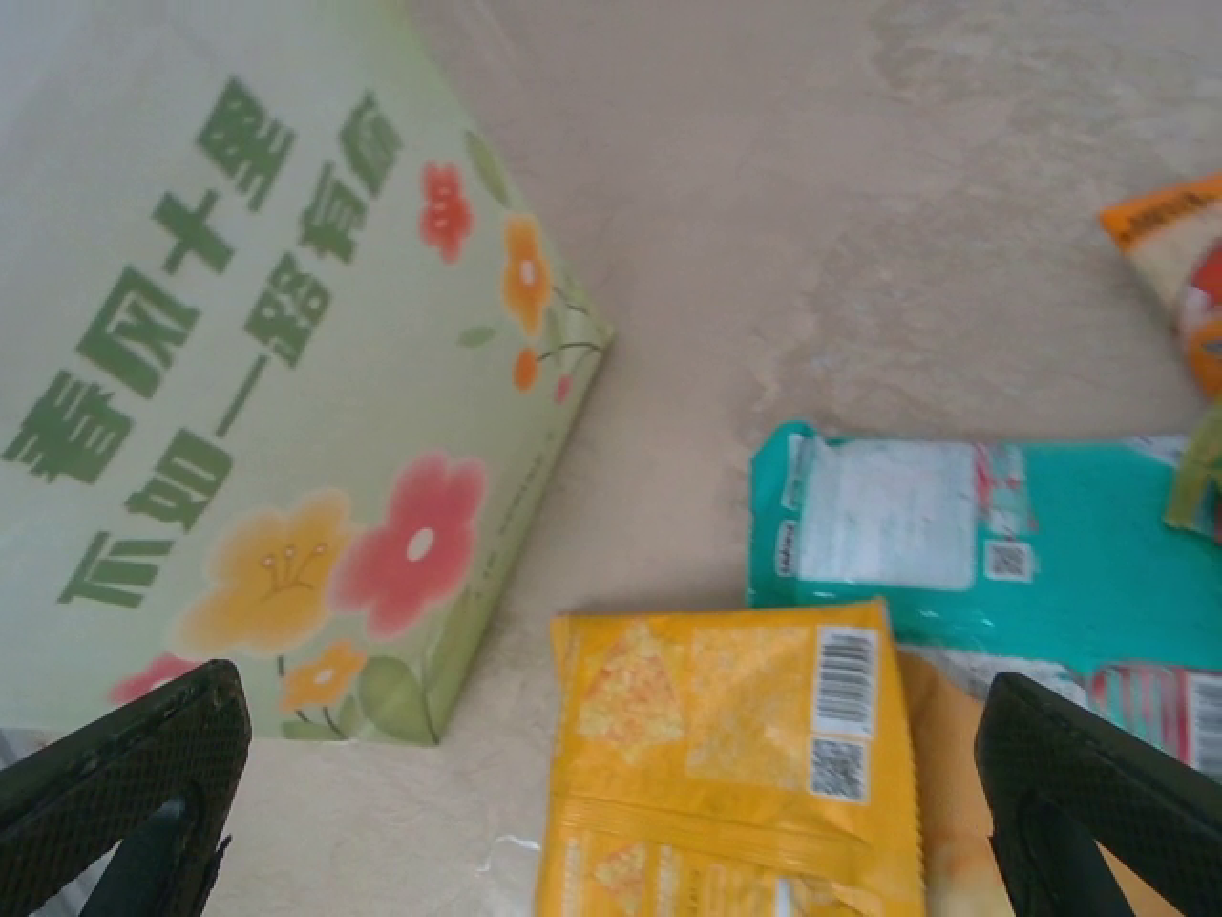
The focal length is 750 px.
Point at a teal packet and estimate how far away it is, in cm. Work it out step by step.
Pixel: (1003, 549)
Opposite edges: (983, 652), (991, 444)
Span in pixels = sqrt((991 - 983)**2 + (652 - 444)**2) = 208 px
True span ~ 7.0 cm
Distance = focal length * true span / span in pixels = 750 * 7.0 / 208 = 25.2 cm
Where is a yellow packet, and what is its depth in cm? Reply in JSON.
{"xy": [732, 765], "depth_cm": 22.9}
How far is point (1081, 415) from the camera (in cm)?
26.6
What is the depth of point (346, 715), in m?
0.258
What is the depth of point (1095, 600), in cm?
21.9
